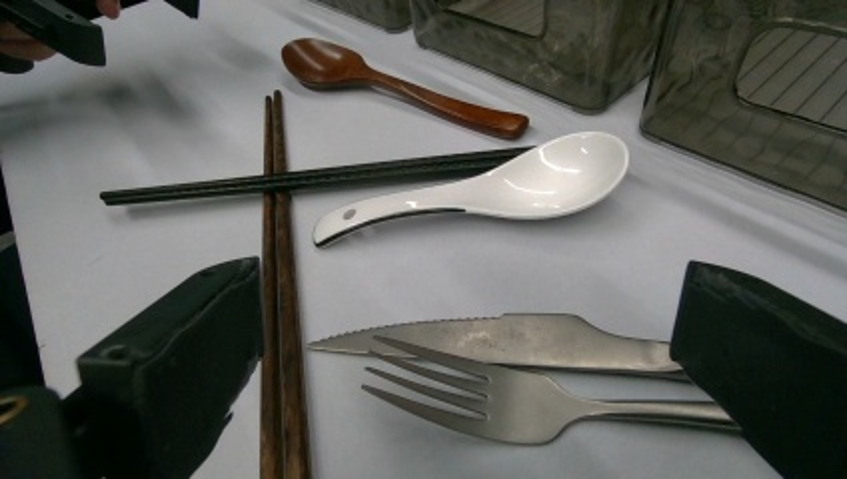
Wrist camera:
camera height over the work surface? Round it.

approx. 14 cm

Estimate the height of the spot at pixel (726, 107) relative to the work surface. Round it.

approx. 3 cm

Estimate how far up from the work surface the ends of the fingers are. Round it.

approx. 5 cm

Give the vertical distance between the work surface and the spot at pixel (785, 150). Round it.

approx. 2 cm

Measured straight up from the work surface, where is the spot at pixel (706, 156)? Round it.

approx. 0 cm

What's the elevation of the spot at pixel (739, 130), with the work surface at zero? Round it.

approx. 2 cm

